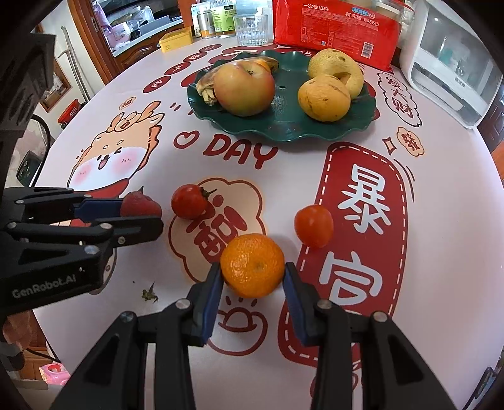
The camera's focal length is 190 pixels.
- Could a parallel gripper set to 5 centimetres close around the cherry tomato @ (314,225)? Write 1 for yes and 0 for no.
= 1
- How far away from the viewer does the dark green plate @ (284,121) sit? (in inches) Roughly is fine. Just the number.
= 7
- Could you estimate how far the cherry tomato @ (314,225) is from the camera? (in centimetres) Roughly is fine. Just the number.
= 12
